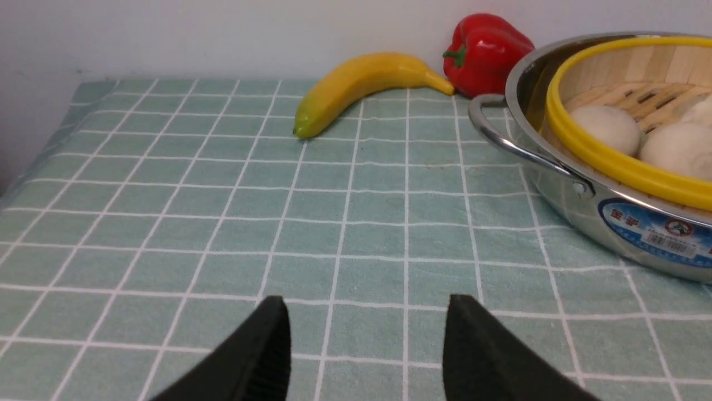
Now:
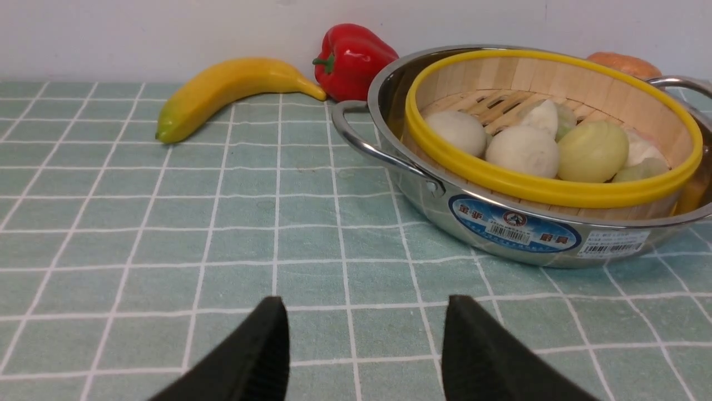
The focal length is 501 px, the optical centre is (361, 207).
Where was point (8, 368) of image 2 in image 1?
[172, 340]
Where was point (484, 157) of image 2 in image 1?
[638, 157]
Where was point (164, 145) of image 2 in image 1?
[300, 139]
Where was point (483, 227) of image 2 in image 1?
[638, 235]
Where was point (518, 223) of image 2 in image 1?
[683, 232]
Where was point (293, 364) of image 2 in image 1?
[427, 366]
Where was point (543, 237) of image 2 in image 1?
[710, 250]
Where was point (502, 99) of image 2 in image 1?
[654, 93]
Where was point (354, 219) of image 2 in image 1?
[486, 219]
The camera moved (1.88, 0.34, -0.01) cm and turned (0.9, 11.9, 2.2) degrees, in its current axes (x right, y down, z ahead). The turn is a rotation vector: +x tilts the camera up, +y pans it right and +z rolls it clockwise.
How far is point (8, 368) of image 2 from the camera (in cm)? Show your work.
In image 1: (172, 340)
Lens distortion: small
Corrected for the turn = (172, 340) rotated by (-0.9, -11.9, -2.2) degrees = (46, 374)
Disparity in x = 46 - 8 = 38 px
Pixels from centre = 46 - 361 = -315 px
Depth = (focal length × move right - pixels from centre × move ahead) / disparity = (501 × 1.88 - (-315) × (-0.01)) / 38 = (941.88 - 3.15) / 38 = 938.73 / 38 = 24.7 cm
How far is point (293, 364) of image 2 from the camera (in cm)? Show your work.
In image 1: (427, 366)
Lens distortion: small
Corrected for the turn = (427, 366) rotated by (-0.9, -11.9, -2.2) degrees = (329, 373)
Disparity in x = 329 - 293 = 36 px
Pixels from centre = 329 - 361 = -32 px
Depth = (focal length × move right - pixels from centre × move ahead) / disparity = (501 × 1.88 - (-32) × (-0.01)) / 36 = (941.88 - 0.32) / 36 = 941.56 / 36 = 26.2 cm
